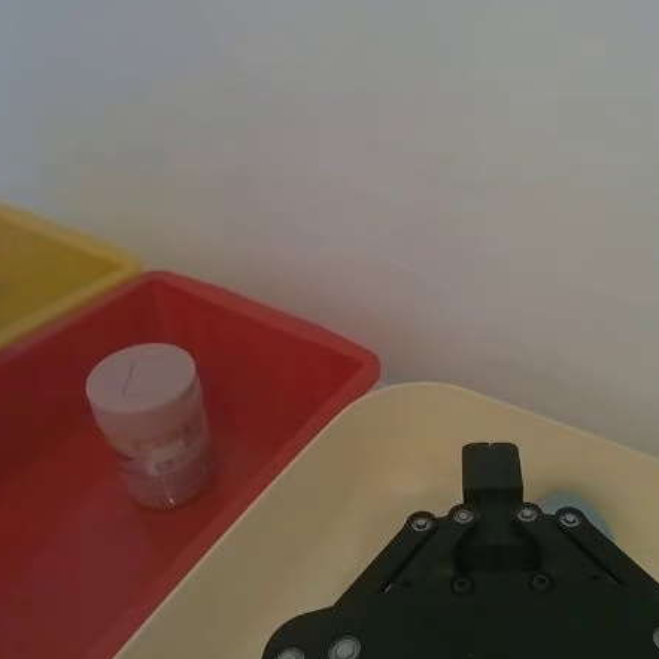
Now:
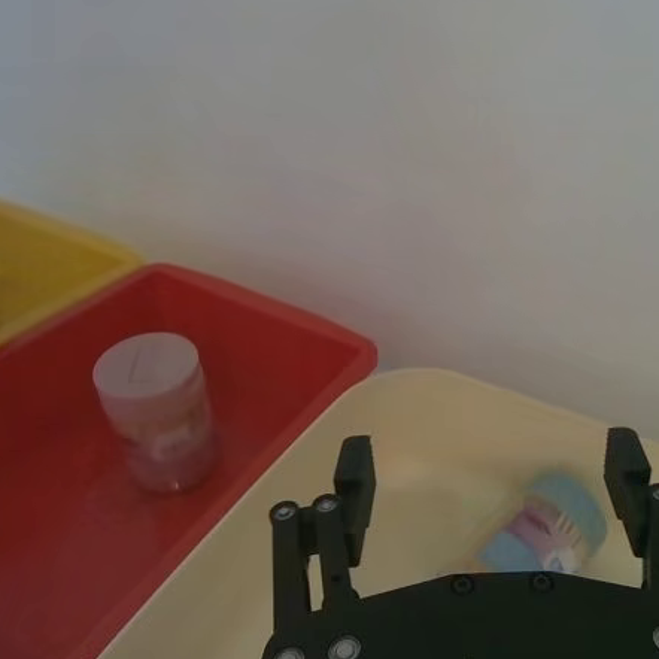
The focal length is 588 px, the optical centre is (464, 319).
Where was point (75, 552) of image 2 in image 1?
[65, 571]
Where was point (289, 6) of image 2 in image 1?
[294, 10]
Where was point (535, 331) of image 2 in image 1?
[542, 344]
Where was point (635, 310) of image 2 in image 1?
[646, 324]
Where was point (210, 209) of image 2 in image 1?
[210, 216]
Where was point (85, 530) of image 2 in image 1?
[76, 547]
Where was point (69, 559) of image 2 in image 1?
[58, 579]
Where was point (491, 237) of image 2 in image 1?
[498, 248]
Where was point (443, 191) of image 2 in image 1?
[449, 200]
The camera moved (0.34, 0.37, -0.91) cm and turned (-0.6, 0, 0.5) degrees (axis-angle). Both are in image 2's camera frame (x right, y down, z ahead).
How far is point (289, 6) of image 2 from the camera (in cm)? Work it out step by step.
In image 1: (294, 10)
Lens distortion: small
Corrected for the turn = (294, 10) rotated by (0.6, 0, -0.5) degrees = (290, 4)
Shift in y = 4 − 6 = -2 px, too small to triangulate
Depth ≈ 31.9 cm
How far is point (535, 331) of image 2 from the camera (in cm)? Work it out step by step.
In image 1: (542, 344)
Lens distortion: small
Corrected for the turn = (542, 344) rotated by (0.6, 0, -0.5) degrees = (542, 337)
Shift in x = 542 − 535 = 7 px, too small to triangulate
Depth ≈ 36.6 cm
